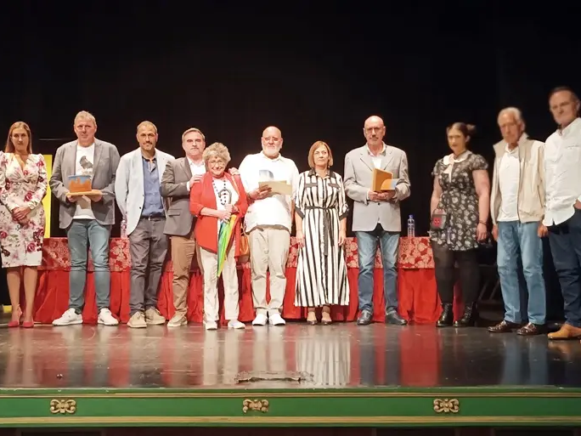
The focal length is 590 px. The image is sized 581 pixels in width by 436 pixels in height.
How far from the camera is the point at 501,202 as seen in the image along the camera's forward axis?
4.27m

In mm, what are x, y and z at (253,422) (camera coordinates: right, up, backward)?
(-137, -754, -2166)

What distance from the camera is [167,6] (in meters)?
6.08

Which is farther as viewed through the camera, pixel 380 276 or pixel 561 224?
pixel 380 276

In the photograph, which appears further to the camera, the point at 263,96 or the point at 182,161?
the point at 263,96

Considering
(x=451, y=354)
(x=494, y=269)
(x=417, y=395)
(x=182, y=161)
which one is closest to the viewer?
(x=417, y=395)

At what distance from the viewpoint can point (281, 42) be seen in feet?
20.5

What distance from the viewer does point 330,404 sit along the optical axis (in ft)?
7.21

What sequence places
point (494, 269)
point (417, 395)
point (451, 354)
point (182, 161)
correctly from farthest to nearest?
1. point (494, 269)
2. point (182, 161)
3. point (451, 354)
4. point (417, 395)

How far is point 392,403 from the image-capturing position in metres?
2.22

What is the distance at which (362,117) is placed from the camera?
639 cm

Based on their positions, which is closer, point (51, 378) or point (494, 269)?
point (51, 378)

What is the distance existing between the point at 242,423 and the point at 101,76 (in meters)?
4.87

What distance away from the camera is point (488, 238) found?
180 inches

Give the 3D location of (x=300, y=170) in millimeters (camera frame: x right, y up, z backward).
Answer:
(100, 510, -6348)

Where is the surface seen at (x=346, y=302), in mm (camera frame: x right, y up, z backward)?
(444, -675, -4739)

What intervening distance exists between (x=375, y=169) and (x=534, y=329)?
1567 millimetres

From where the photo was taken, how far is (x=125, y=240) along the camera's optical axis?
4711 millimetres

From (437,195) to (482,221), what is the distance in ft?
1.46

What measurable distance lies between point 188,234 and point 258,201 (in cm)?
59

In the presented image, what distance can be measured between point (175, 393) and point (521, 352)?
1.97m

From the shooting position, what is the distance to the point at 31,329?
4.14 meters

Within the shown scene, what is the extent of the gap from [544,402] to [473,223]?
2337 mm
